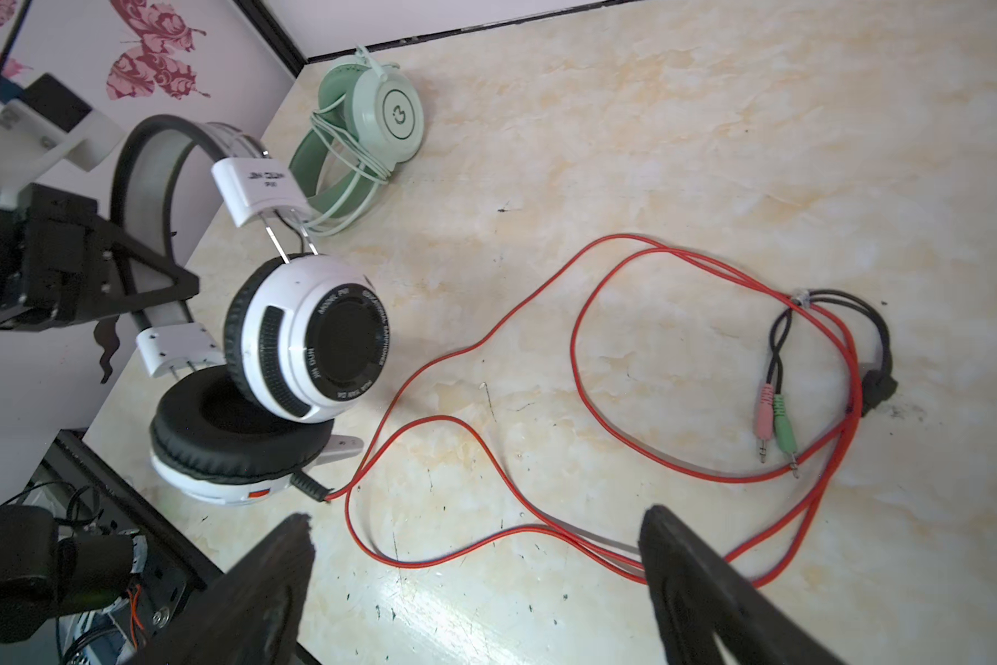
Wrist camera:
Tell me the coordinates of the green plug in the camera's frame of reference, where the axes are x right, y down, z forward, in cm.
(19.6, 6.9, 23.6)

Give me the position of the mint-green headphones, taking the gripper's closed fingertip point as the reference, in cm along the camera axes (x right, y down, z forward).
(-11.7, -26.4, 32.9)

